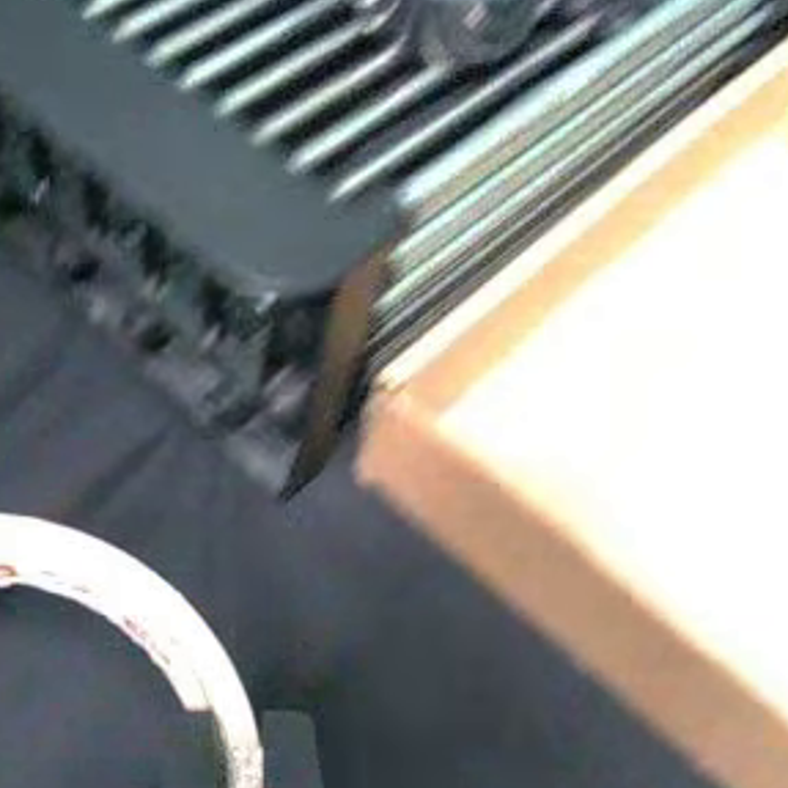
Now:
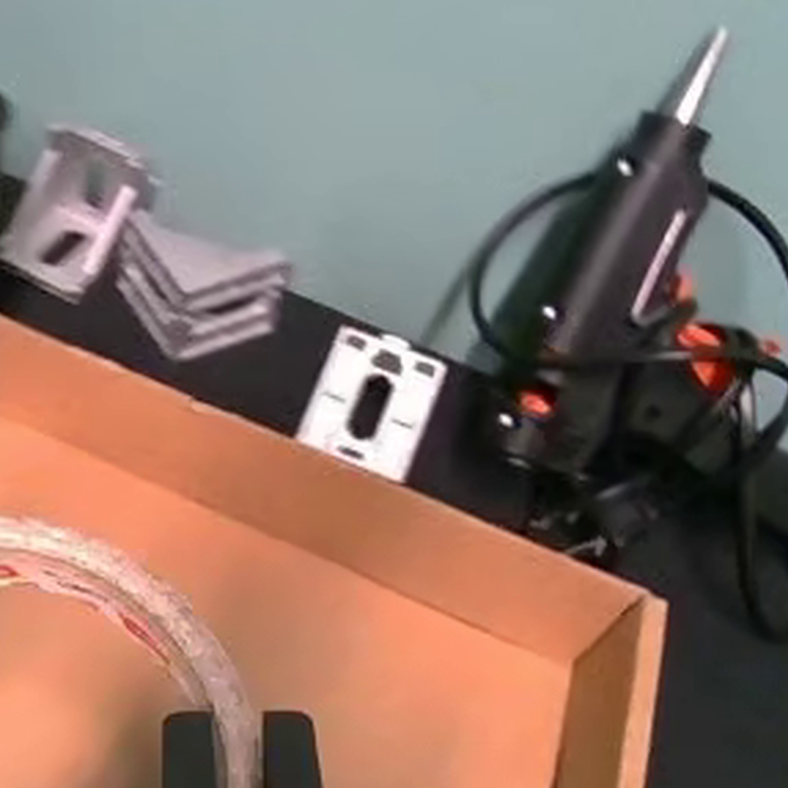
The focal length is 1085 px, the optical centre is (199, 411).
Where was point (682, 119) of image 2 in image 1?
out of view
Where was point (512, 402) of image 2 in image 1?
out of view
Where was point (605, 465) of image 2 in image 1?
out of view
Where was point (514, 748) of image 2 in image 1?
out of view
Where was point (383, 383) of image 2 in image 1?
out of view
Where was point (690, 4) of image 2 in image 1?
out of view
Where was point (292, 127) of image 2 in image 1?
out of view
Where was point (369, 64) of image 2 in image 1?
out of view
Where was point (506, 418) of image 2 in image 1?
out of view
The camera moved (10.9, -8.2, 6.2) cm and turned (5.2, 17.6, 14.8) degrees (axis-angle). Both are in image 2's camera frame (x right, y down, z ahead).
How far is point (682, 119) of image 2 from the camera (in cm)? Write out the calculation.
In image 1: out of view, so can't triangulate
Estimated depth ~ 28.1 cm
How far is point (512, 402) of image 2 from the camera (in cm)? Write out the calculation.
In image 1: out of view, so can't triangulate
Estimated depth ~ 30.3 cm
